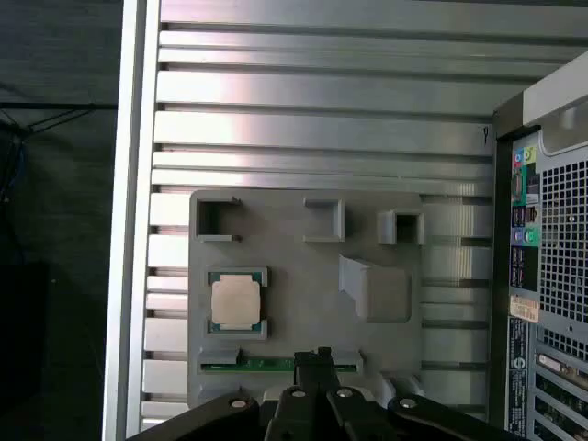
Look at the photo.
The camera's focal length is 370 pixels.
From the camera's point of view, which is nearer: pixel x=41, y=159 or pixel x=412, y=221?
Pixel x=412, y=221.
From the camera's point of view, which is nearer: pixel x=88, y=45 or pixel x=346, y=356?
Pixel x=346, y=356.
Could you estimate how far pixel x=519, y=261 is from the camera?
Around 317 mm.
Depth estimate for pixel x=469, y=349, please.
Around 345 mm.
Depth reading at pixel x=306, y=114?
Around 353 mm.
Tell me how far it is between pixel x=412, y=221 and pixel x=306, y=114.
Around 143 mm.
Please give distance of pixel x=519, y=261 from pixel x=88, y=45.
Around 1454 mm.
